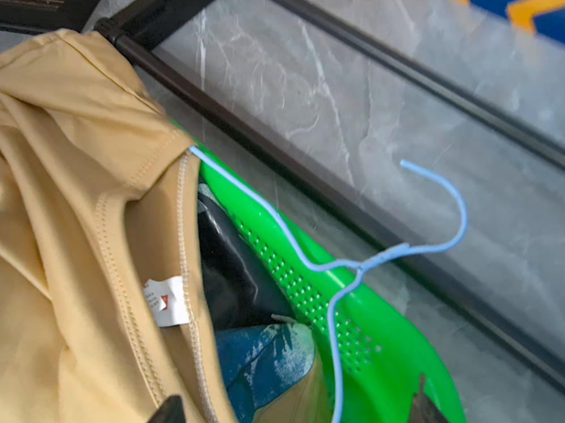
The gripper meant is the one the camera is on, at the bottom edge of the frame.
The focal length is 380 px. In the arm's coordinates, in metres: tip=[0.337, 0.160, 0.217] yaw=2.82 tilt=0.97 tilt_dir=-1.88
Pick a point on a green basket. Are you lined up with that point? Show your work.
Green basket: pixel (386, 365)
Going straight down, the gripper lands at: (301, 421)
Offset right in the picture ~ 0.048 m
Offset up in the picture ~ 0.027 m
Picture right, in the arm's axes = (cos(yaw), sin(yaw)) = (cos(2.82), sin(2.82)) = (-0.949, 0.316)
Picture up, in the arm's axes = (-sin(yaw), cos(yaw)) = (-0.316, -0.949)
Move = offset right * picture right + offset up * picture up = 0.048 * (-0.949, 0.316) + 0.027 * (-0.316, -0.949) = (-0.054, -0.010) m
Target = tip + move = (0.337, 0.160) + (-0.054, -0.010) = (0.283, 0.150) m
Distance to move = sqrt((-0.054)**2 + (-0.010)**2) = 0.055 m
Lined up (within 0.02 m)? 0.055 >= 0.02, so no
